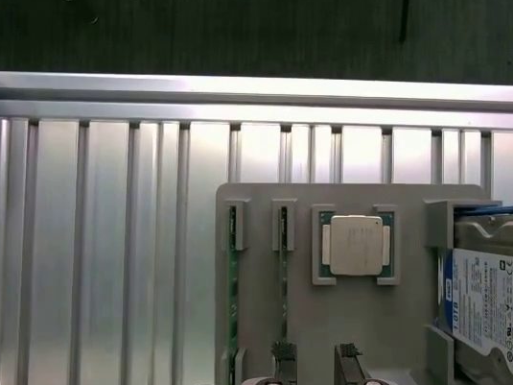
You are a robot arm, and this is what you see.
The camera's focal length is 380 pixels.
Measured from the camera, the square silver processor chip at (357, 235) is 27.4cm away.
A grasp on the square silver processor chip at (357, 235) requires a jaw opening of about 3.8cm.
